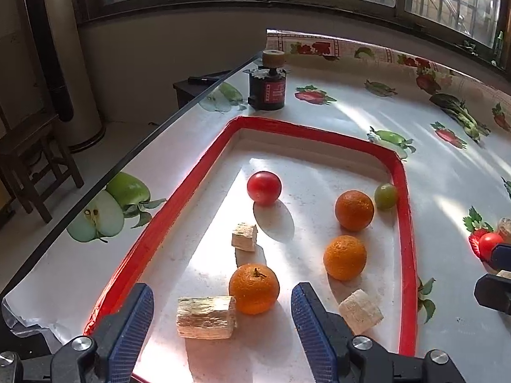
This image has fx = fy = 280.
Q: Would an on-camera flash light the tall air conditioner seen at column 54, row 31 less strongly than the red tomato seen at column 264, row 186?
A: Yes
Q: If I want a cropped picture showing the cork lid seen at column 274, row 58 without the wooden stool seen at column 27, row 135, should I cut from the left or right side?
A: Left
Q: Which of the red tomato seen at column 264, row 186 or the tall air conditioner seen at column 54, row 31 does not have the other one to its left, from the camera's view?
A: The tall air conditioner
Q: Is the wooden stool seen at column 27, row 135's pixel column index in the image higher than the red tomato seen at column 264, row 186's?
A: No
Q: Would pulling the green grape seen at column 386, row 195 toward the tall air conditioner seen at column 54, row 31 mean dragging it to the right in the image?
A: No
